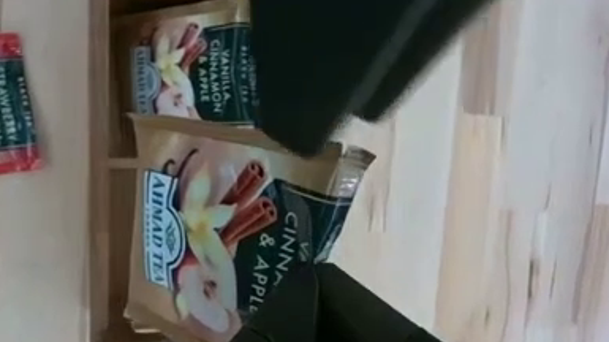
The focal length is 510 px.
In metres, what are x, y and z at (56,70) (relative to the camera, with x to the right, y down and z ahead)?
(-0.123, -0.050, 0.245)

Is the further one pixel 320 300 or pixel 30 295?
pixel 30 295

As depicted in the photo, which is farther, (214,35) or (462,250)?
(462,250)

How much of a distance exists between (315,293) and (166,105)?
0.551ft

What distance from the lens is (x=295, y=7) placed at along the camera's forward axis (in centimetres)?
6.9

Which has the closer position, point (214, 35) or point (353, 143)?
point (214, 35)

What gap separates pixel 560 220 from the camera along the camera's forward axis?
0.379 m

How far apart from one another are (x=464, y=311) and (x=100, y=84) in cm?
27.5

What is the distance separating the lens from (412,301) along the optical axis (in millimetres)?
338

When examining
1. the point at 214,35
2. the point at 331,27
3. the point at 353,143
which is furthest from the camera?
the point at 353,143

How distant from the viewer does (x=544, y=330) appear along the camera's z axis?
384 mm

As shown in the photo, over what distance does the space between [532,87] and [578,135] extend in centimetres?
5.4

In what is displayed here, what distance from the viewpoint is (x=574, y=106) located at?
0.374 metres

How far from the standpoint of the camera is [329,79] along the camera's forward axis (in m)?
0.072

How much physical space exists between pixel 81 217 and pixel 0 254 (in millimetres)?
42

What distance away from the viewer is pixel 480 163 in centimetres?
34.8

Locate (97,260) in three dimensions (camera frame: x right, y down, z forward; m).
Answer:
(-0.091, 0.039, 0.216)

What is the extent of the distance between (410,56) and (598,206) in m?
0.358

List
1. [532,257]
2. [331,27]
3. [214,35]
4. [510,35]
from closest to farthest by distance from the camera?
[331,27] < [214,35] < [510,35] < [532,257]

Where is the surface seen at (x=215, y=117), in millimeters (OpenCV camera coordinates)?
(-40, -23, 226)

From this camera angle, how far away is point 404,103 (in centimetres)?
32.2

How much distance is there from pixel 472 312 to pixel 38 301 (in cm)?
27.4

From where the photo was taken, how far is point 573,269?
15.29 inches
